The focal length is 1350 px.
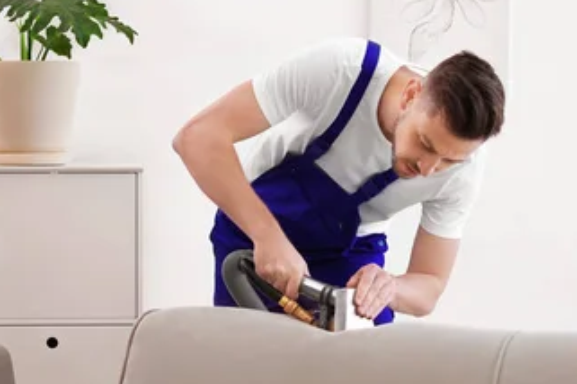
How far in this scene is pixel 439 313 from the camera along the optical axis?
14.2ft

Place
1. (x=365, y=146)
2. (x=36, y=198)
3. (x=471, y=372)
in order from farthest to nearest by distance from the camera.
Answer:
1. (x=36, y=198)
2. (x=365, y=146)
3. (x=471, y=372)

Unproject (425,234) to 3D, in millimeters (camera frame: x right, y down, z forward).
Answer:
(306, 95, 3043)

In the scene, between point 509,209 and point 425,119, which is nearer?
point 425,119

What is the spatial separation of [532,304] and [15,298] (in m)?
1.67

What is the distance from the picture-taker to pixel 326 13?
4252mm

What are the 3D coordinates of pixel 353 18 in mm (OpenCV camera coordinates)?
(202, -544, 4266)

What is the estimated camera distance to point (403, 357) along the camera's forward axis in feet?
7.93

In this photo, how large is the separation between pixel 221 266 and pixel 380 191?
0.37 m

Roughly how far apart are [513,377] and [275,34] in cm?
211

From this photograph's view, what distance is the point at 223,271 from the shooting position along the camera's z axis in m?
2.82

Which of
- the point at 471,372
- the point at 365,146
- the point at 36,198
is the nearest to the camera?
the point at 471,372

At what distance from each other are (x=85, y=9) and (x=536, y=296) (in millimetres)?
1717

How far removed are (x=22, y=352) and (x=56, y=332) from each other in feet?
0.36

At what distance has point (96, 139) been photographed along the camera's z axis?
4.16m

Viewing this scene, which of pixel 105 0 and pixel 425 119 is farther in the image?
pixel 105 0

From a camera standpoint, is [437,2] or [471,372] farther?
[437,2]

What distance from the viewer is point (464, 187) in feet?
9.64

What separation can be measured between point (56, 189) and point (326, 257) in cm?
106

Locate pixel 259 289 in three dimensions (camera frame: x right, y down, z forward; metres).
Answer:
(-0.06, 0.20, 2.82)

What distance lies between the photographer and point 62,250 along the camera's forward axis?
12.3 ft

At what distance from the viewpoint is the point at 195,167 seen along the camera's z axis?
2777 millimetres

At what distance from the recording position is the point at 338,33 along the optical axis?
168 inches
